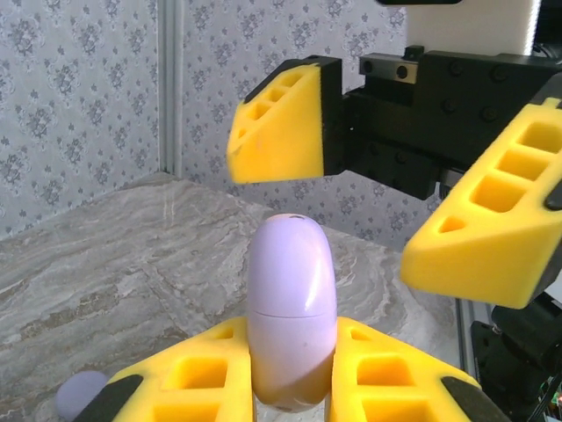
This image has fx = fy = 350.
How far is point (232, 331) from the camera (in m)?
0.081
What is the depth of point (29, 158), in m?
0.577
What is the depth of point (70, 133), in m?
0.635
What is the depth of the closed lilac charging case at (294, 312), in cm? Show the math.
True span ≈ 1.9 cm
Opposite edges: (247, 312), (336, 312)
Apparent span = 336 - 247 = 89 px
Distance from the camera = focal length * true span / apparent span = 350 * 1.9 / 89 = 7.5 cm
